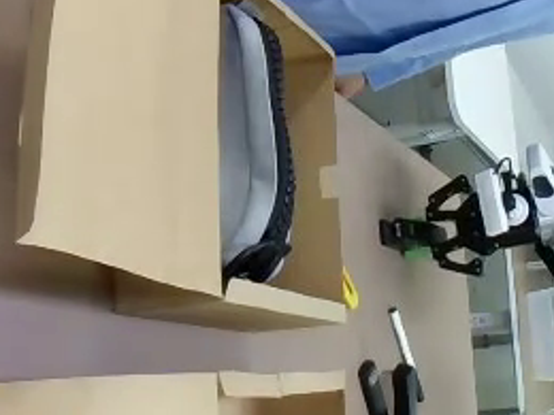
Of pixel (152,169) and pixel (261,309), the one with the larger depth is pixel (261,309).
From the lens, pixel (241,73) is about 22 inches away.
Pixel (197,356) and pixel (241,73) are 8 inches apart.
